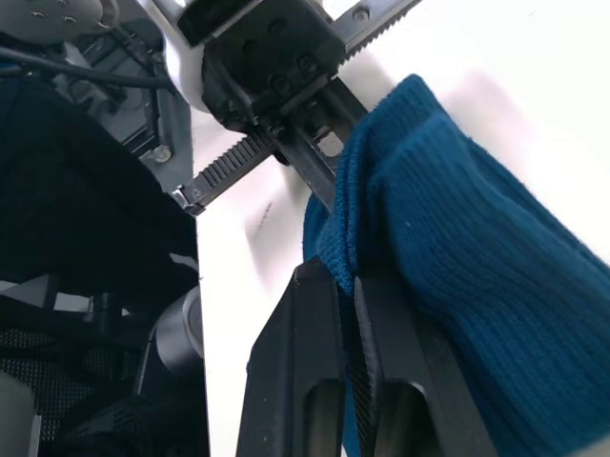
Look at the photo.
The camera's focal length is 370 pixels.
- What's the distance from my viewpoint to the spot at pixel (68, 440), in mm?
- The spot at pixel (68, 440) has a depth from the camera of 226 mm.
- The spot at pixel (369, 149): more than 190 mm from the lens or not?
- No
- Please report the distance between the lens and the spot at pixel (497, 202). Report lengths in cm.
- The spot at pixel (497, 202) sits 6.3 cm from the camera.
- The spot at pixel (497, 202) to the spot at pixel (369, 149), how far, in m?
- The Euclidean distance from the spot at pixel (497, 202) to the spot at pixel (369, 149) measures 0.028 m.
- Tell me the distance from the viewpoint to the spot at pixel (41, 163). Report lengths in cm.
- From the lens, the spot at pixel (41, 163) is about 52.6 cm away.
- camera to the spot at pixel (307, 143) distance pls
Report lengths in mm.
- Relative to the camera, the spot at pixel (307, 143) sits at a depth of 129 mm.
